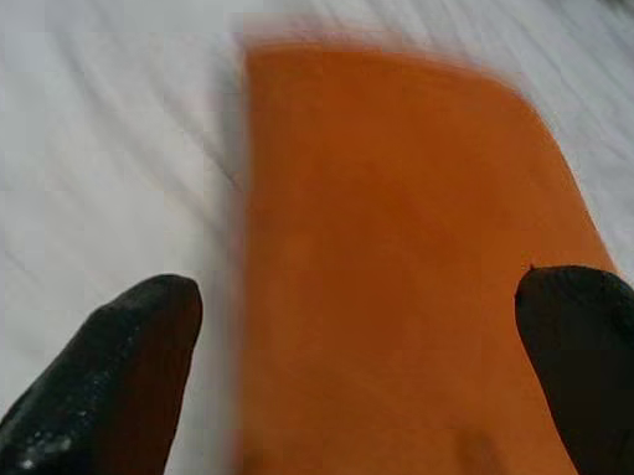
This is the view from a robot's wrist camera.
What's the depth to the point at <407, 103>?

27.2 centimeters.

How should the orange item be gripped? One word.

Gently

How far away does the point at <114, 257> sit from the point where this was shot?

25.2 centimeters.

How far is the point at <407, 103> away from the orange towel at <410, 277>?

11.4 centimeters.

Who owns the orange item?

Can't tell from the photo

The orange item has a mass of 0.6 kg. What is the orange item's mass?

0.6 kg

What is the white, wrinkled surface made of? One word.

Fabric

